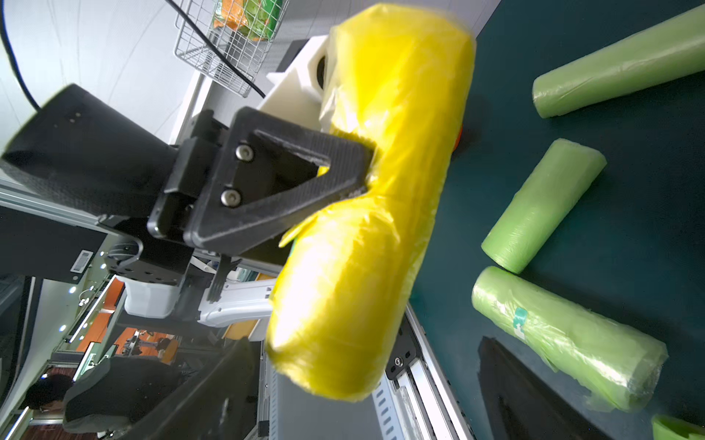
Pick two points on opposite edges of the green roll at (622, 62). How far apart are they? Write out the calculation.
Real size ≈ 5.2 cm
Edges: (614, 43), (635, 91)
Size in pixels = √((635 − 614)² + (91 − 43)²) = 52 px
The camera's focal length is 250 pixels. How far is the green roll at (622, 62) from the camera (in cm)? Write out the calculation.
Depth = focal length × real size / size in pixels = 250 × 5.2 / 52 = 25.0 cm
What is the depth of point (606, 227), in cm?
24.4
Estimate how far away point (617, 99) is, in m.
0.277
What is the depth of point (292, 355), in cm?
8.1
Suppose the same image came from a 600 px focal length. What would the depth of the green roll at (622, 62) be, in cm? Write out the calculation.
Depth = focal length × real size / size in pixels = 600 × 5.2 / 52 = 60.0 cm
